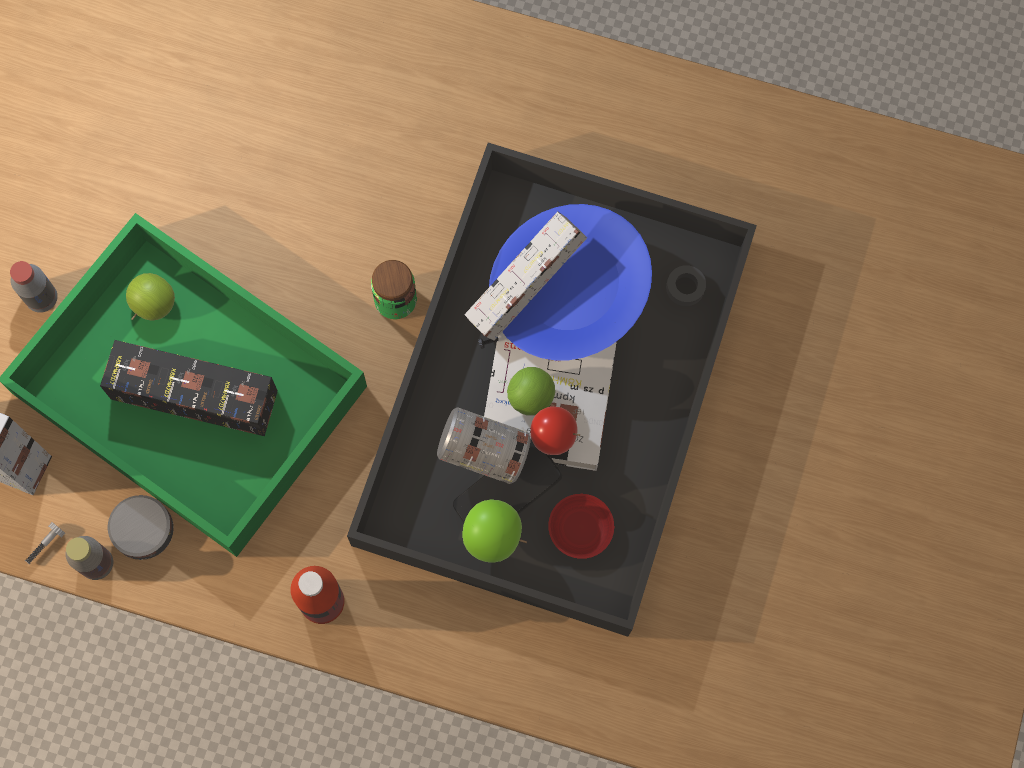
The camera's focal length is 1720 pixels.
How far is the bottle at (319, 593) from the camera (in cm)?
219.6
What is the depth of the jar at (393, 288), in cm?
241.6
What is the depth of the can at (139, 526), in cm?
241.9
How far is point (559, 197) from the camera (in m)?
2.51
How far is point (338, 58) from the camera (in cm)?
257.2
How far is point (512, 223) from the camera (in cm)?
250.1
